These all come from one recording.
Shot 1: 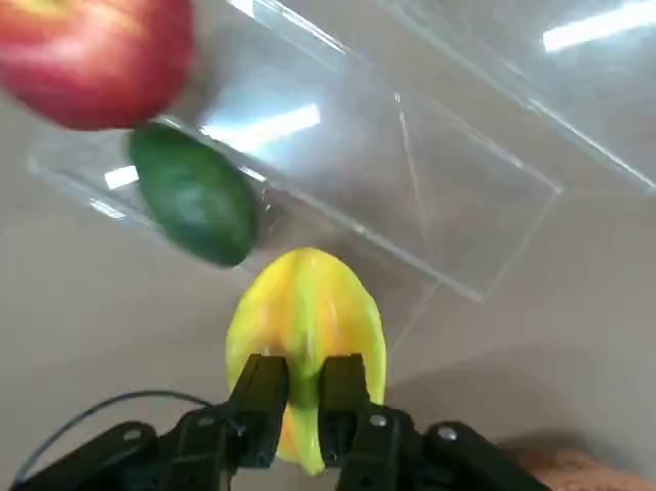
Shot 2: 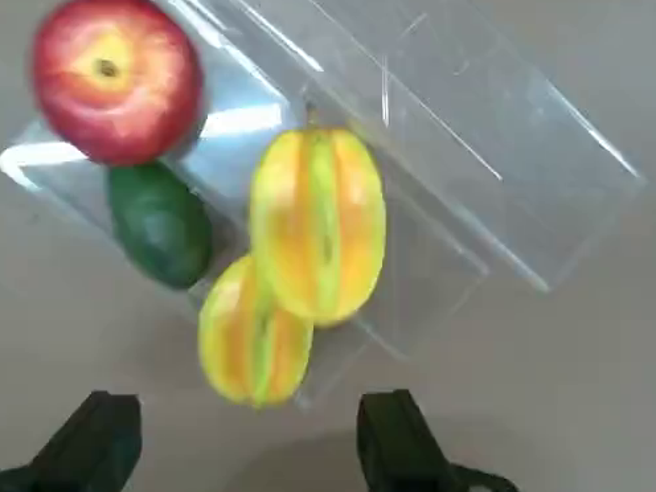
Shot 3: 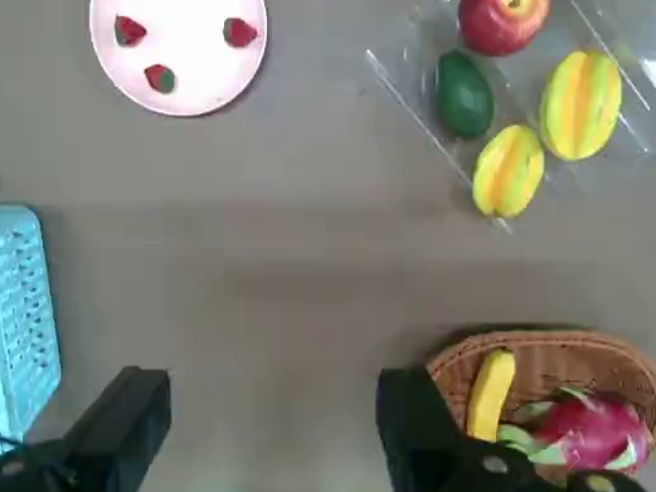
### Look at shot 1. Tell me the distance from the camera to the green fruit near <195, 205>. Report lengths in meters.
About 0.217 metres

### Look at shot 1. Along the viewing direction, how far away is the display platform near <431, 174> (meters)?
About 0.305 metres

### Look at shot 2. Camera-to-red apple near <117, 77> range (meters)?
About 0.220 metres

